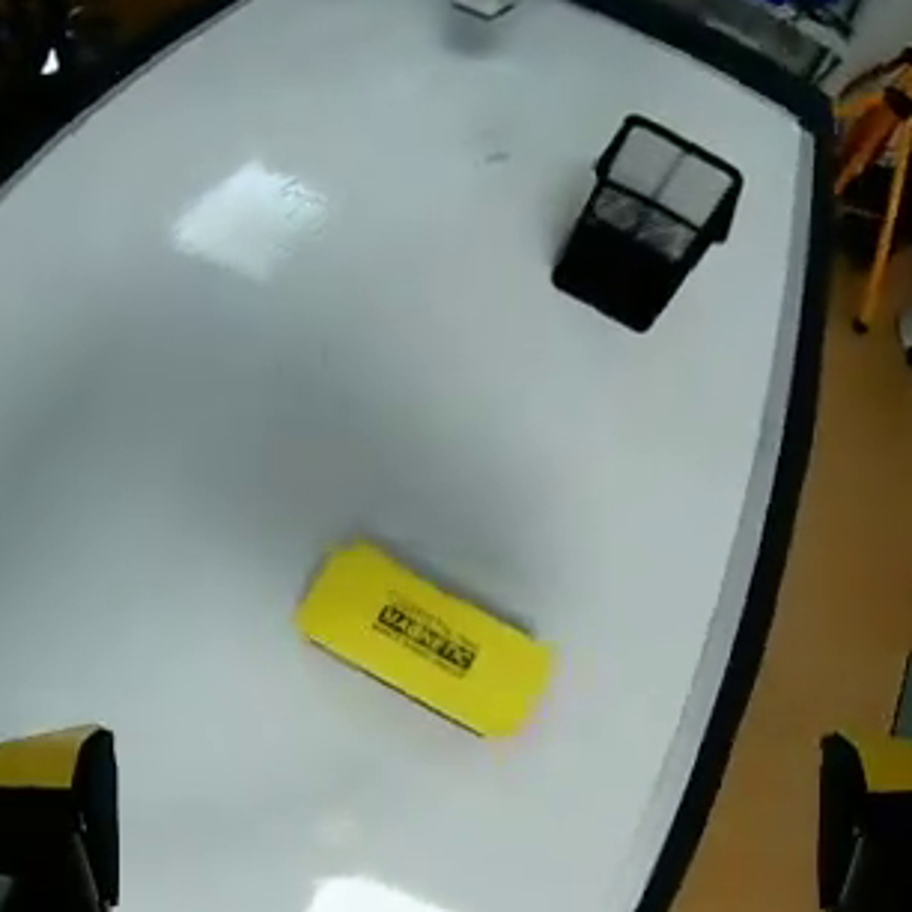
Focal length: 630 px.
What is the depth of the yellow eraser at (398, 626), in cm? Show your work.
True size ≈ 11.1 cm
Edges: (317, 580), (535, 704)
Size in the image = √((535 - 317)² + (704 - 580)²) = 251 px
Distance from the camera = focal length · true size / size in the image = 630 · 11.1 / 251 = 27.9 cm
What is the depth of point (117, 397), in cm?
30.9
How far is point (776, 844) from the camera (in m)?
1.005
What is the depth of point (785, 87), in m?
0.577
